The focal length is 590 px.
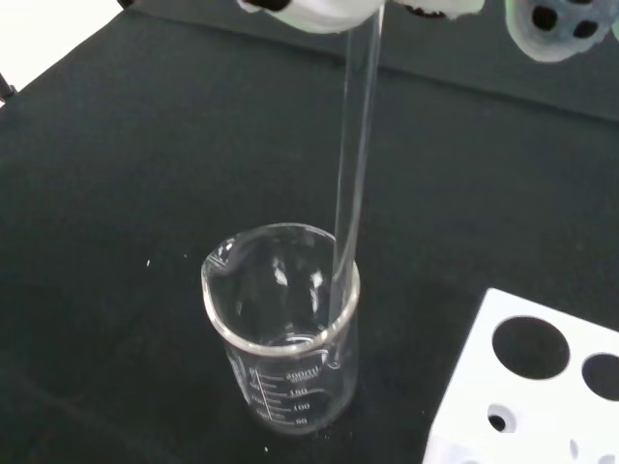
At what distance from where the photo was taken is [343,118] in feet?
1.516

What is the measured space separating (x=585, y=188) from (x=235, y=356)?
0.272 metres

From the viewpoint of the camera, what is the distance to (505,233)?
0.381 meters

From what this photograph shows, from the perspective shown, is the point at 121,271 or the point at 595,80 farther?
the point at 595,80

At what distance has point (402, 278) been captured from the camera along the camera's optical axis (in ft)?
1.199

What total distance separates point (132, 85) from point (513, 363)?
0.399 m

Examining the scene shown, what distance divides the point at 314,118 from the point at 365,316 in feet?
0.608

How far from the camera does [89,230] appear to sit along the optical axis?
410 mm

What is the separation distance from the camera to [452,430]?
8.82 inches

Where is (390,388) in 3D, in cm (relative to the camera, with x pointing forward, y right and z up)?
(32.1, 4.2, -8.4)

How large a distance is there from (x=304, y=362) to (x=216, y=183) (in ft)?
0.705

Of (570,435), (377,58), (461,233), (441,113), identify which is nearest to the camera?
(570,435)

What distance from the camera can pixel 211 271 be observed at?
26.7cm

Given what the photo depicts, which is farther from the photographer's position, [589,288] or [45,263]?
[45,263]

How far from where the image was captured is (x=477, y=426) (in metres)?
0.224

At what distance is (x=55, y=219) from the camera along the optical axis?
0.419m

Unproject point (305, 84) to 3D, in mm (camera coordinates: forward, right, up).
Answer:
(495, -6, 124)
